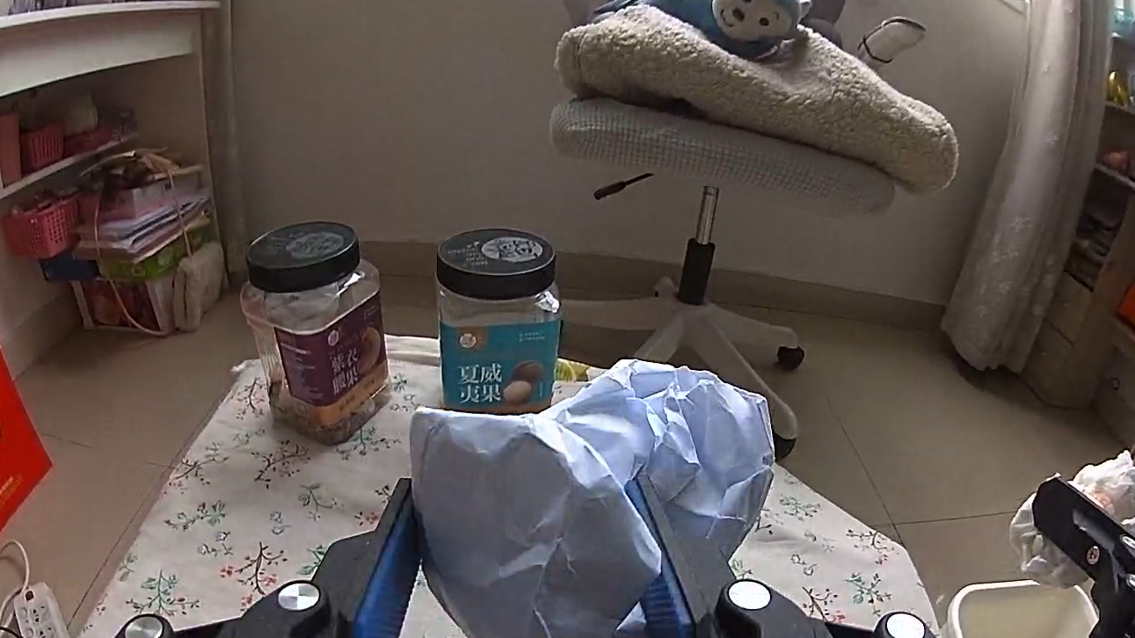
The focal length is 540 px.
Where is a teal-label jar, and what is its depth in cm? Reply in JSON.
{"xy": [498, 304], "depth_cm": 39.7}
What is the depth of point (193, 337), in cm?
107.8
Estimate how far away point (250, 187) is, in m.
1.232
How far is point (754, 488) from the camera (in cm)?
11.9
